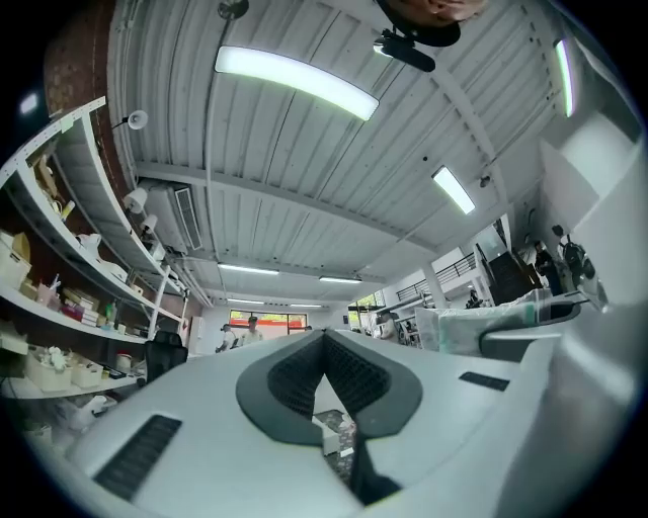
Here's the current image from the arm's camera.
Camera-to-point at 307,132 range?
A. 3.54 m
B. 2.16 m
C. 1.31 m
C. 1.31 m
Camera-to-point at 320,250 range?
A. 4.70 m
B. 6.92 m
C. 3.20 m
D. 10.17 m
C. 3.20 m
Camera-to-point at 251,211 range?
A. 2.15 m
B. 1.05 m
A. 2.15 m
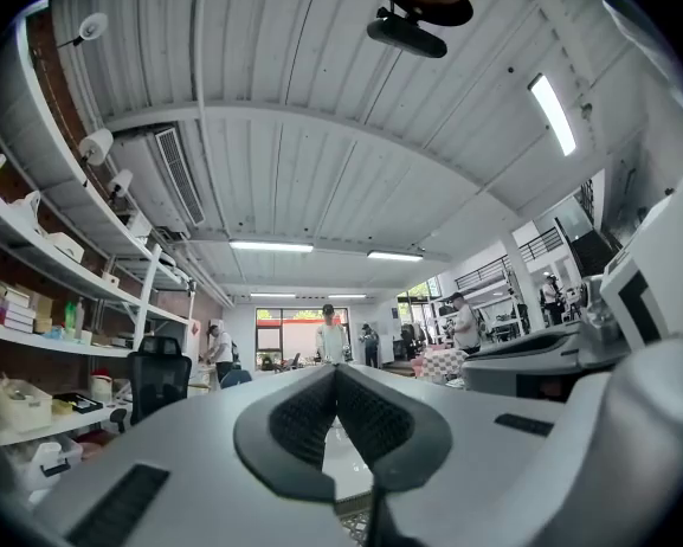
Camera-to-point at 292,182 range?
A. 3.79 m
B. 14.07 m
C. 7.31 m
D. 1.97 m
D. 1.97 m
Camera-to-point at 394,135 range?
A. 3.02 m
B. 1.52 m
B. 1.52 m
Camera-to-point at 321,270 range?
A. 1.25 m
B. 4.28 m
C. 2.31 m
B. 4.28 m
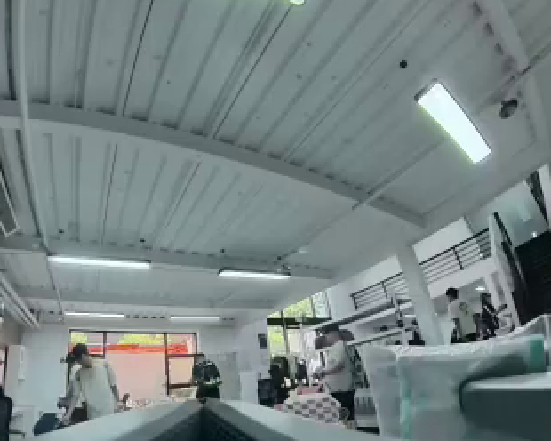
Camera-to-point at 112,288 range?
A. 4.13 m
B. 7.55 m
A. 4.13 m
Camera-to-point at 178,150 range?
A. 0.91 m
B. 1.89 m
B. 1.89 m
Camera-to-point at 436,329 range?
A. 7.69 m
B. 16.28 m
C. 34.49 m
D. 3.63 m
D. 3.63 m
